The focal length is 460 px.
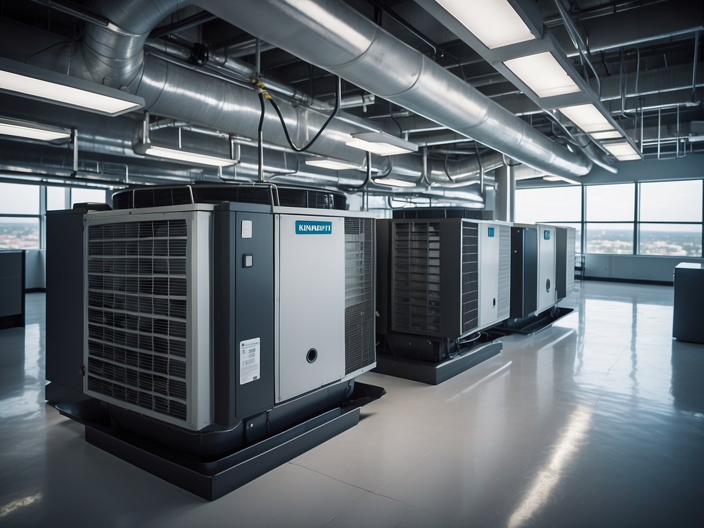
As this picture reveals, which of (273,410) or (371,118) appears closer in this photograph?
(273,410)

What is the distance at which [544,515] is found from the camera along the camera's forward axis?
6.74 ft

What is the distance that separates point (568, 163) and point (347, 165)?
423 cm

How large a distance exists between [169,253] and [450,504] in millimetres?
1740

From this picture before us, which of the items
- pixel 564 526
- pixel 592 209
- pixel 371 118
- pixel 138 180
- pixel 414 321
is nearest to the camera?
pixel 564 526

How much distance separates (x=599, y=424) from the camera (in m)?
3.05

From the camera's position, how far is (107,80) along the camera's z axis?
3.07m

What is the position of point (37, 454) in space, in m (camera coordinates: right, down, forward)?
(-1.78, 1.07, 2.63)

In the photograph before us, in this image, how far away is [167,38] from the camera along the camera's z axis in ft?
12.1

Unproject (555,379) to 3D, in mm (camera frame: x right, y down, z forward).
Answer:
(1775, 1010, 4051)

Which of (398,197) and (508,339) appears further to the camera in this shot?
(398,197)

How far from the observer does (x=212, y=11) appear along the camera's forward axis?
2.19m

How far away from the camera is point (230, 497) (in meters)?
2.19

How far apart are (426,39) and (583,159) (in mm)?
6149

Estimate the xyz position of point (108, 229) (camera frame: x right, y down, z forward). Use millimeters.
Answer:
(-1310, -186, 2496)

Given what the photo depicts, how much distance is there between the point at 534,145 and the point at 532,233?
4.22 ft

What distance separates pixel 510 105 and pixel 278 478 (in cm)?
509

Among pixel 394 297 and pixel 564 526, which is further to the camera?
pixel 394 297

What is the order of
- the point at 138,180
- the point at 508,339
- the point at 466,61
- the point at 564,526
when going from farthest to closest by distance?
the point at 138,180 > the point at 508,339 > the point at 466,61 > the point at 564,526

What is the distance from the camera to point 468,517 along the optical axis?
2029 mm

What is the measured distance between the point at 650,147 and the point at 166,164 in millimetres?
9706

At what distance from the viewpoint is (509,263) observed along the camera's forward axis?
5161mm

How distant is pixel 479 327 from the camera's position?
428cm
